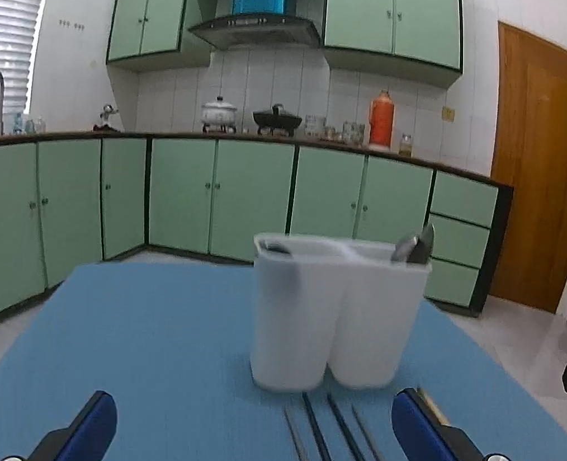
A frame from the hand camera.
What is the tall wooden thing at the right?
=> It looks like a brown wooden door.
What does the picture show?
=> A kitchen with green cabinets, seen across a blue tabletop that holds white containers and some thin sticks, with dark gripper tips at the bottom edge.
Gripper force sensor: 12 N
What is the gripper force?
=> The gripper force is 12 N.
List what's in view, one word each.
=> Table, containers, sticks, cabinets, drawers, counter, hood, pots, jars, tiles, door, blinds, gripper
depth from camera for the white utensil holder located at x=332, y=316
=> The camera is 0.265 m from the white utensil holder located at x=332, y=316.
